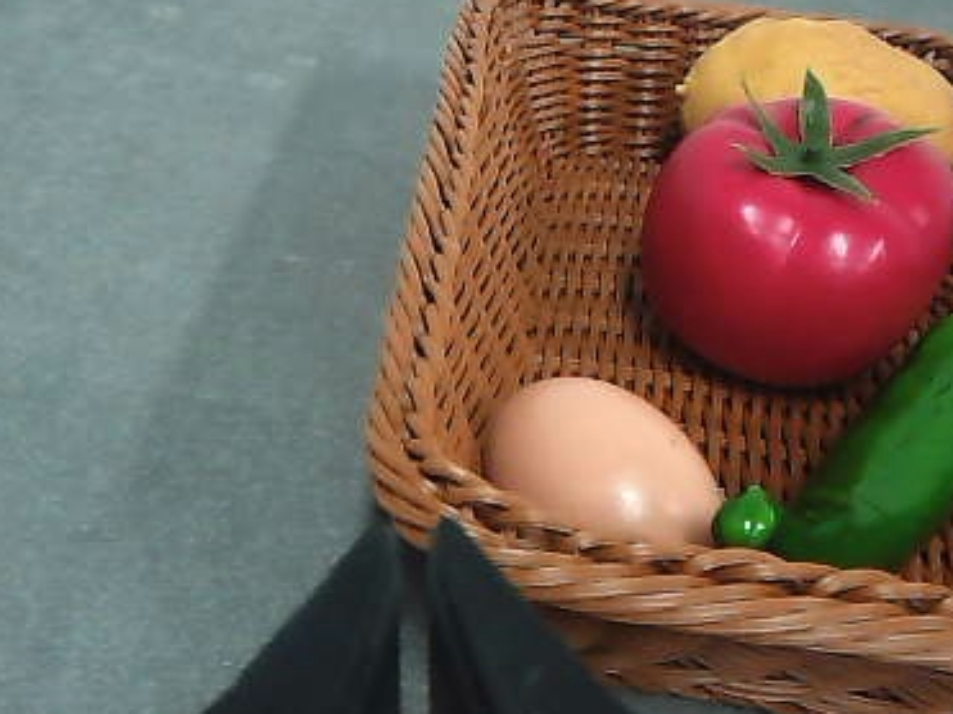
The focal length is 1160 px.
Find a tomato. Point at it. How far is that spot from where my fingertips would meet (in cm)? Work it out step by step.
Where the fingertips would meet: pixel (424, 556), depth: about 12.3 cm
Tomato: pixel (792, 276), depth: about 29.2 cm
Forward = object depth - fingertip depth = 29.2 - 12.3 = 16.9 cm
Right of the fingertips: about 9.3 cm
Down from the fingertips: about -3.0 cm
Distance = sqrt(forward^2 + right^2 + down^2) = sqrt(16.9^2 + 9.3^2 + (-3.0)^2) = 19.5 cm
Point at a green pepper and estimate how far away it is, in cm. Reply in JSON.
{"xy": [890, 481], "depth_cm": 26.3}
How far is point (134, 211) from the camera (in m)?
0.388
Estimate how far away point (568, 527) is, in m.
0.212
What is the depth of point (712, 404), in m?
0.325
